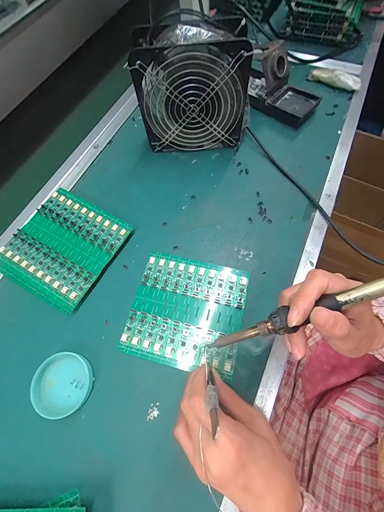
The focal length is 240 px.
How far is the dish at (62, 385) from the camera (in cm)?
26.9
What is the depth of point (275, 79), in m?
0.364
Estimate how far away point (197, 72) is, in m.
0.312
